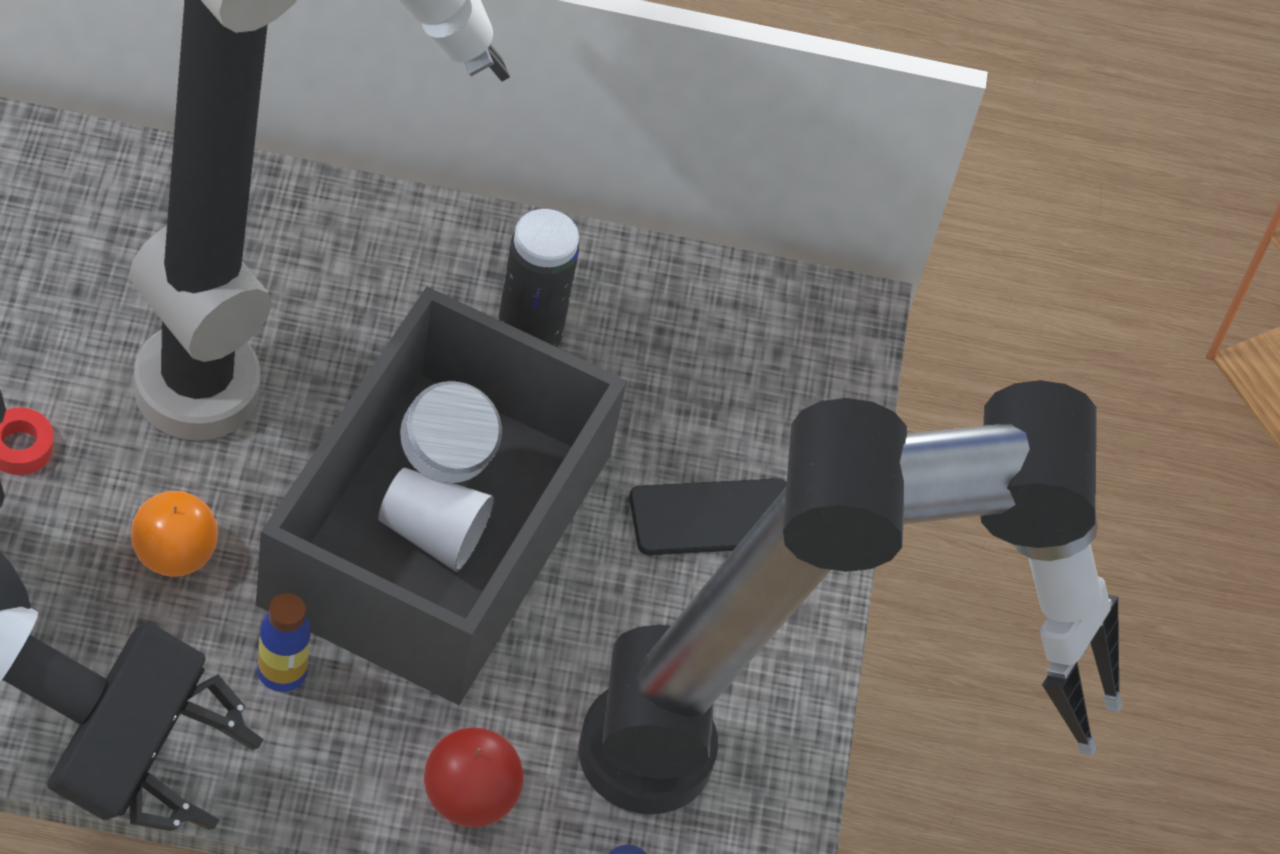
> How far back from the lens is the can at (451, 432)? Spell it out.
two hundred eighty-four centimetres
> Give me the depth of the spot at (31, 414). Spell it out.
two hundred ninety centimetres
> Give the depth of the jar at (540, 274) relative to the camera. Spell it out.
two hundred ninety-two centimetres
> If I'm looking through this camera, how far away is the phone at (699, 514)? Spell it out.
two hundred ninety-four centimetres
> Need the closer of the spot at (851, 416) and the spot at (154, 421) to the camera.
the spot at (851, 416)
